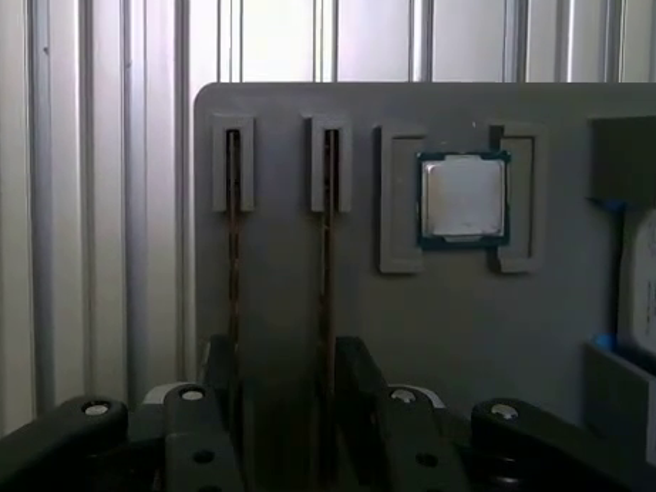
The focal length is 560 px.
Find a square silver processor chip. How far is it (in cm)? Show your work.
Position in the image: (464, 186)
Edge pixels: (463, 154), (463, 243)
Span in the image = 243 - 154 = 89 px
Actual span ≈ 3.5 cm
Depth = focal length · actual span / span in the image = 560 · 3.5 / 89 = 22.0 cm
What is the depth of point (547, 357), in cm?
23.1
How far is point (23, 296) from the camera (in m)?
0.237
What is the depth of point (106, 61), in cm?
23.1
